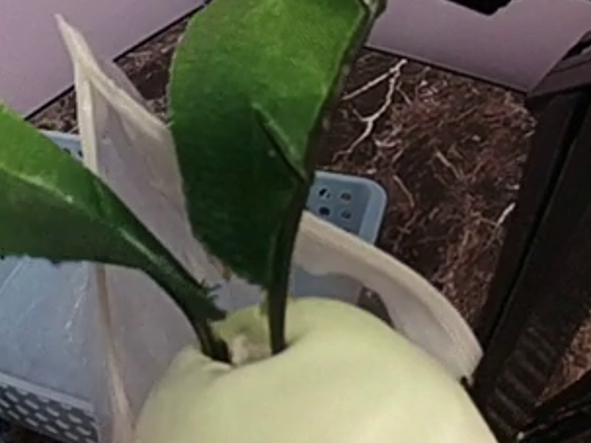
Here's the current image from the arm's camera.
Taking depth into account, what's the distance between the point at <420, 336> and the point at <336, 342>?
About 37 millimeters
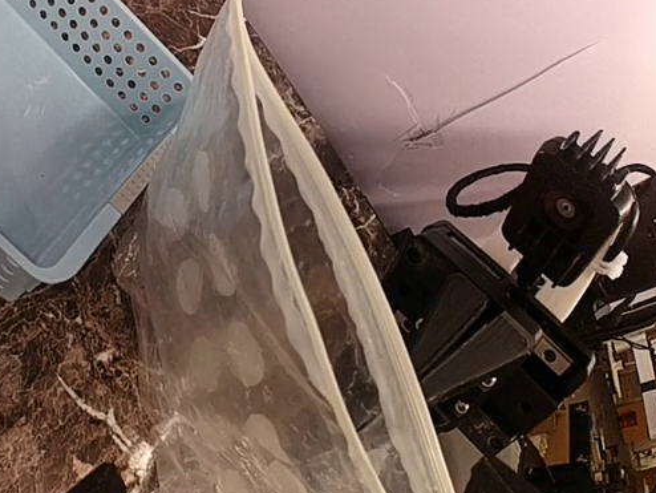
Taking depth into account, what's the distance between the point at <614, 93> and the point at <0, 266>?
About 697 millimeters
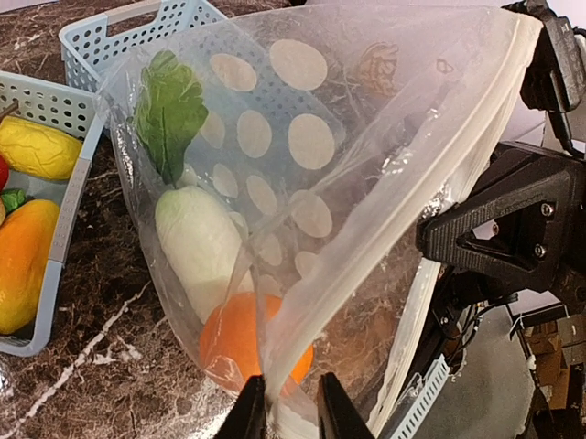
Taking depth into account, what's the distance between the point at <279, 183> and the point at <110, 236>?
About 186 millimeters
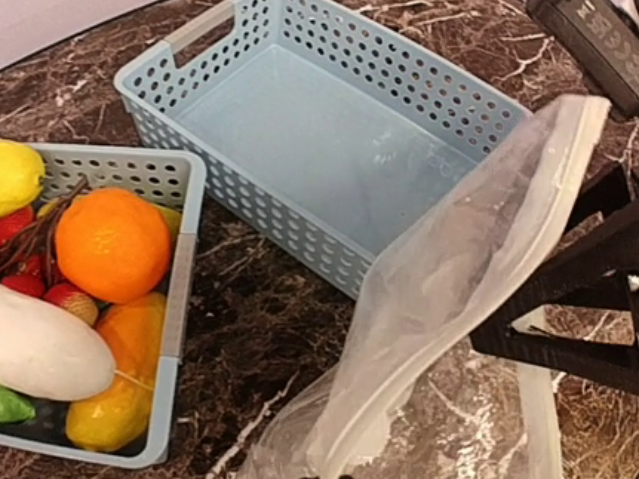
Taking depth into account, what's the distance between the point at <478, 27> and the point at <629, 255>?
About 548 millimeters
